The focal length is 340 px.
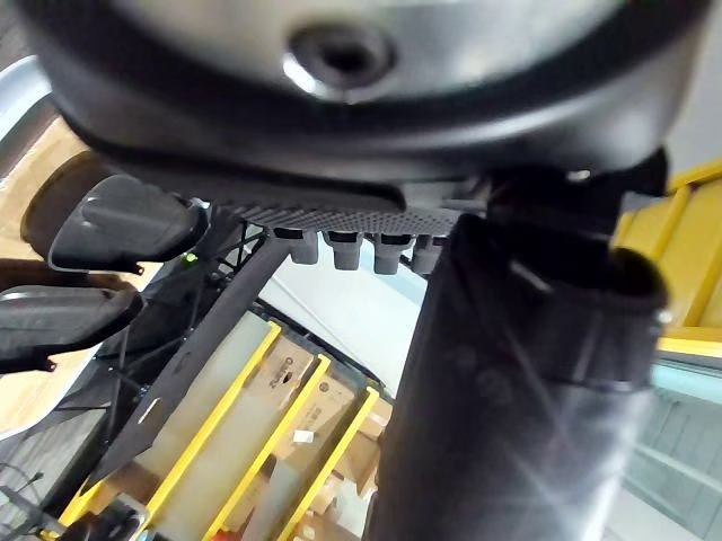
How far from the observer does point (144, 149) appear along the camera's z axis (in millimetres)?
51

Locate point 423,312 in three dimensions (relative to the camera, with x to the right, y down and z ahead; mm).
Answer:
(9, 4, 65)

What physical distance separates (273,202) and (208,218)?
0.678 metres

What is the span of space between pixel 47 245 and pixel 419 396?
0.490m

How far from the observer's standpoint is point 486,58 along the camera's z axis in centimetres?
4.1

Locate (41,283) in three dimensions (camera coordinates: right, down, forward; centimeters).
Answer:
(-40.5, -0.8, 40.4)

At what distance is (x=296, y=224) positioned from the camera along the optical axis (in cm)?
9.9

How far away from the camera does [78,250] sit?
41.6cm

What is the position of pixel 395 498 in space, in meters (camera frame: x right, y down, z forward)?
(0.004, 0.042, 0.068)

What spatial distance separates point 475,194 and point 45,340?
59.8cm

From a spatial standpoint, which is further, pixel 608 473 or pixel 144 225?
pixel 144 225

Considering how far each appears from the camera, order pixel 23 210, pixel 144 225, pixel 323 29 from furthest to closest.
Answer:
pixel 144 225 > pixel 23 210 > pixel 323 29

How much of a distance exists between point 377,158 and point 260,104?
1.8 cm

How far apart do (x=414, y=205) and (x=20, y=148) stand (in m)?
0.444

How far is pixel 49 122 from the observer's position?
321 mm

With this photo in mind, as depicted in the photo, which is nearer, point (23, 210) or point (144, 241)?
point (23, 210)

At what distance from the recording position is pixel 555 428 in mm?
51

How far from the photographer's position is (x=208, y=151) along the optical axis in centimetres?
5.1

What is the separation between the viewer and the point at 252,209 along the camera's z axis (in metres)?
0.075

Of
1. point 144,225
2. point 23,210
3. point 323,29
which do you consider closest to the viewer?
point 323,29

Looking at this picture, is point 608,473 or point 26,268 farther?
point 26,268

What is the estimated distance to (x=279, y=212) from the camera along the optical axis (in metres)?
0.080
